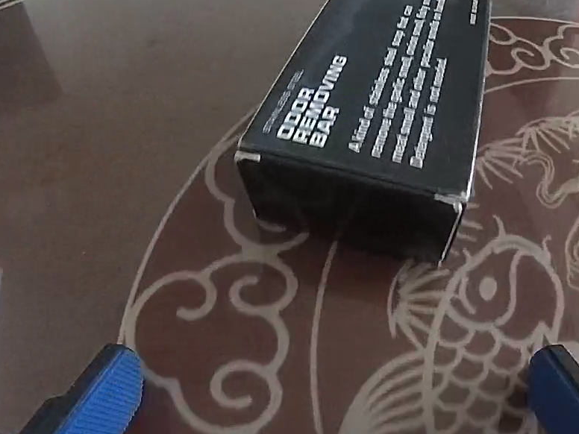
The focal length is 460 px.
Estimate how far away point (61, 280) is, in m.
0.13
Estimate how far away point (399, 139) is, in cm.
11.2
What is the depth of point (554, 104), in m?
0.17
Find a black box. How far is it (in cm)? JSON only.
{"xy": [357, 149], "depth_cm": 11.0}
